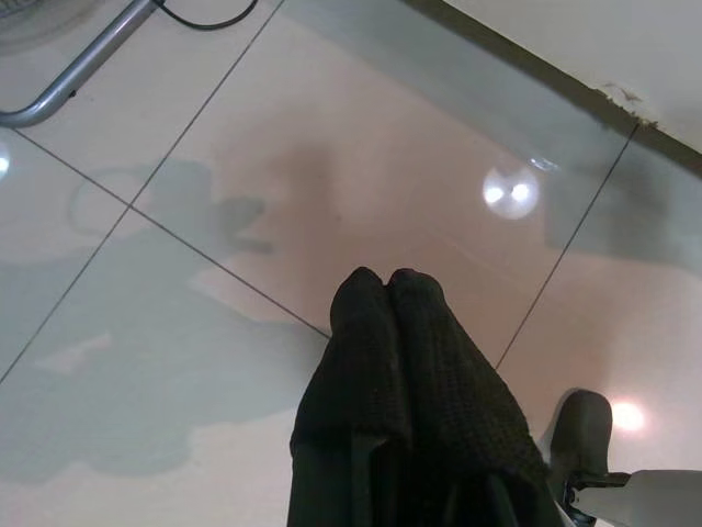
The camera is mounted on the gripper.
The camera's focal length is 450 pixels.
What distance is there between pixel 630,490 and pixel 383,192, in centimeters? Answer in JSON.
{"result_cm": 46.1}
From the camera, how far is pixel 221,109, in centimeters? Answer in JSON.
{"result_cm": 66.7}
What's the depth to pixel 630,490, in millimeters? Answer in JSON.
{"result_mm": 454}
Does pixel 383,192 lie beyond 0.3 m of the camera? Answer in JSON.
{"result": true}
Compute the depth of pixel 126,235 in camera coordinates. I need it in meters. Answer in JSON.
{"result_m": 0.641}
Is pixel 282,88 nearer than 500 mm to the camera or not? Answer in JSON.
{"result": false}
